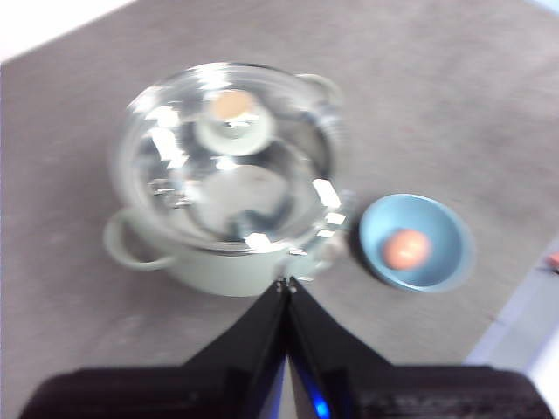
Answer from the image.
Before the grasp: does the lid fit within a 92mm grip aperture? No
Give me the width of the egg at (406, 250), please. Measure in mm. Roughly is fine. 56mm
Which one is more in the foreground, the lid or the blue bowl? The lid
